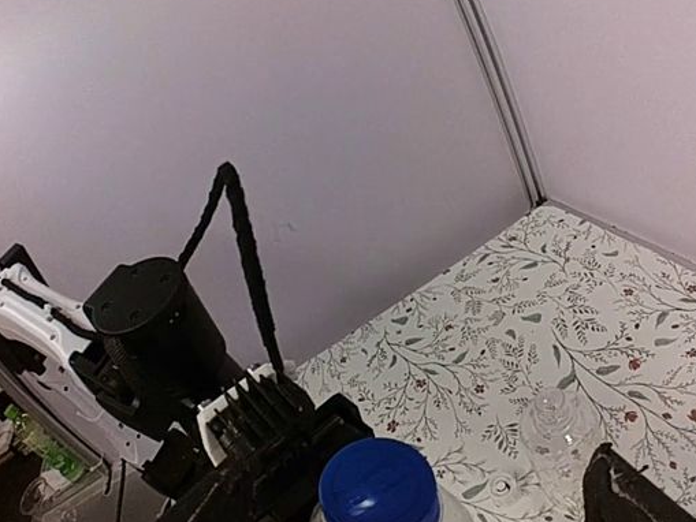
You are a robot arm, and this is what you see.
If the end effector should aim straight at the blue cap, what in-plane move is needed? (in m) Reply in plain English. The offset is 0.009 m left and 0.010 m down.
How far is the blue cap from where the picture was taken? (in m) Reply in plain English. Roughly 0.101 m from the viewpoint.
